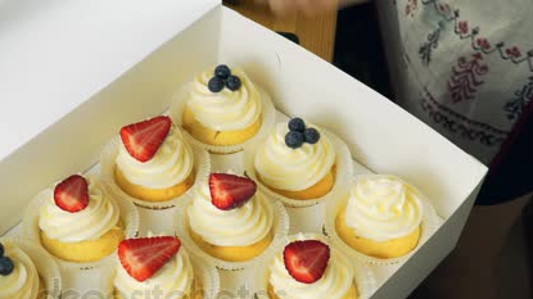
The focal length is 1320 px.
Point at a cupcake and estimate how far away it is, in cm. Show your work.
Position in the image: (78, 221)
Edges: (26, 217), (135, 223)
Size in pixels = √((135 - 26)² + (223 - 217)²) = 109 px
Real size ≈ 7.7 cm
Depth = focal length × real size / size in pixels = 1320 × 7.7 / 109 = 93.2 cm
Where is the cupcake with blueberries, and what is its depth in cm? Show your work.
Position in the image: (299, 162)
Edges: (247, 164), (351, 161)
Size in pixels = √((351 - 247)² + (164 - 161)²) = 104 px
Real size ≈ 7.7 cm
Depth = focal length × real size / size in pixels = 1320 × 7.7 / 104 = 97.7 cm
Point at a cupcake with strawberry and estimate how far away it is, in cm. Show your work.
Position in the image: (153, 162)
Edges: (103, 155), (207, 171)
Size in pixels = √((207 - 103)² + (171 - 155)²) = 105 px
Real size ≈ 7.7 cm
Depth = focal length × real size / size in pixels = 1320 × 7.7 / 105 = 96.8 cm
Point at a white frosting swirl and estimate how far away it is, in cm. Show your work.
Position in the image: (293, 161)
Edges: (254, 161), (334, 162)
Size in pixels = √((334 - 254)² + (162 - 161)²) = 80 px
Real size ≈ 5.8 cm
Depth = focal length × real size / size in pixels = 1320 × 5.8 / 80 = 95.7 cm
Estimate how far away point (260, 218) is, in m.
0.942
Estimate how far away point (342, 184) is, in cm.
97.8
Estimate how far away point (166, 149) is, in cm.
96.2
